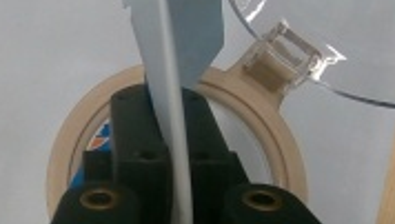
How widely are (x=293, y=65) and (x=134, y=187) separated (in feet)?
0.259

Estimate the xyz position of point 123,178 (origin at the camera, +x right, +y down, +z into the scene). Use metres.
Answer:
(-0.014, 0.012, 0.087)

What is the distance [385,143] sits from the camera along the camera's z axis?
0.273 m

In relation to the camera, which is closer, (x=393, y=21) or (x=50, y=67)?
(x=50, y=67)

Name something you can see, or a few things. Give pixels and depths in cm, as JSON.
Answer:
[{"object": "pale blue packet", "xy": [172, 94], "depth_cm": 10.1}, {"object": "tape roll", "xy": [78, 131], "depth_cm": 14.1}]

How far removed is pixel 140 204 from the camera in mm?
82

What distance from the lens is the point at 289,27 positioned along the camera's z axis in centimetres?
14.8

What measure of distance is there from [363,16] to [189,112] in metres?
0.206

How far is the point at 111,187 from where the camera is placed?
3.19 inches

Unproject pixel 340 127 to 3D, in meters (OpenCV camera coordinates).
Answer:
(0.074, 0.009, 0.268)

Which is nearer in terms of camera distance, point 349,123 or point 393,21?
point 349,123

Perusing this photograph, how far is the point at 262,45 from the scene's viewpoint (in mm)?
151

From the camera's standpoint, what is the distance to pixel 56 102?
0.236 m

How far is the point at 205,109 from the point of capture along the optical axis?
11.3 centimetres

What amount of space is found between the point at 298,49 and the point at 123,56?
0.123 m

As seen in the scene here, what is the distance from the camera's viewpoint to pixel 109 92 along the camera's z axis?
146 mm
